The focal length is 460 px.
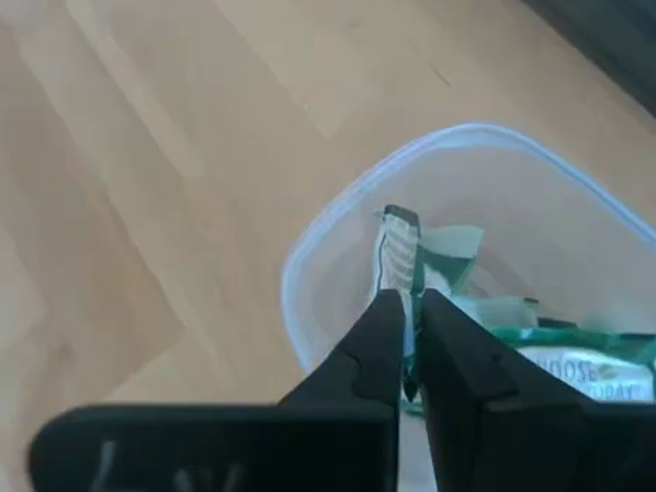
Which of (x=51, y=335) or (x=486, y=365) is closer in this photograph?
(x=486, y=365)

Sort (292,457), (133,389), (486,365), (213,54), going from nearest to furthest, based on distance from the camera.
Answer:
(292,457) → (486,365) → (133,389) → (213,54)

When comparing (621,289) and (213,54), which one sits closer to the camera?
(621,289)

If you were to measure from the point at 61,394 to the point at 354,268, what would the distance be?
133mm

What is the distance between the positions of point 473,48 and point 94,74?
0.182 metres

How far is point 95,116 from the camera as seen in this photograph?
228mm

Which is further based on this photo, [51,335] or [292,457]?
[51,335]

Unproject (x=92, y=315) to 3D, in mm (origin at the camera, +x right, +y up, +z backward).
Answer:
(-100, -30, -203)

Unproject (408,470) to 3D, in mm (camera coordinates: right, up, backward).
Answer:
(28, -76, -154)

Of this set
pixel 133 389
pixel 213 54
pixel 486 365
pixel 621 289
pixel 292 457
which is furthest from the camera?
pixel 213 54

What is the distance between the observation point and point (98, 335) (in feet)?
0.655

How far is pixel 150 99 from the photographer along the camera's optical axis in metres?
0.222

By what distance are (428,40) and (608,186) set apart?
0.095m

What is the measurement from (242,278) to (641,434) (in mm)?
167

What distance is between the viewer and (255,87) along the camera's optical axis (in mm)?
209

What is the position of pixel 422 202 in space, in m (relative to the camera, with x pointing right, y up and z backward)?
(0.037, 0.017, -0.177)

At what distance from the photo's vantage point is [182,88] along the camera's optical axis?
0.718 ft

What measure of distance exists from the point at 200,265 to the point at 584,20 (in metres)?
0.180

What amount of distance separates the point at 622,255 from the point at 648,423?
0.148 metres

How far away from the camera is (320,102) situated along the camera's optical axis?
199mm

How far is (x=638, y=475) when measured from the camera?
0.108 ft

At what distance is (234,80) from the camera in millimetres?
213

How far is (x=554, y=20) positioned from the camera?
0.177 m
